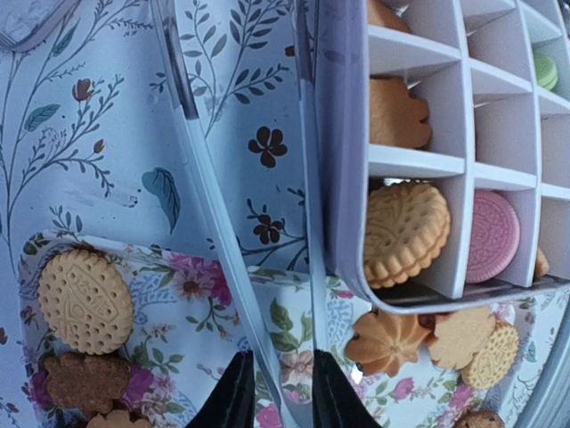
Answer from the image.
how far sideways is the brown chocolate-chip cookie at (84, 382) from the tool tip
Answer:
Left by 9.3 cm
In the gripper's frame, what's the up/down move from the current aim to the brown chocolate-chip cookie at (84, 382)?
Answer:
Down by 3.1 cm
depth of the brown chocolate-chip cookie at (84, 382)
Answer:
Around 10.5 cm
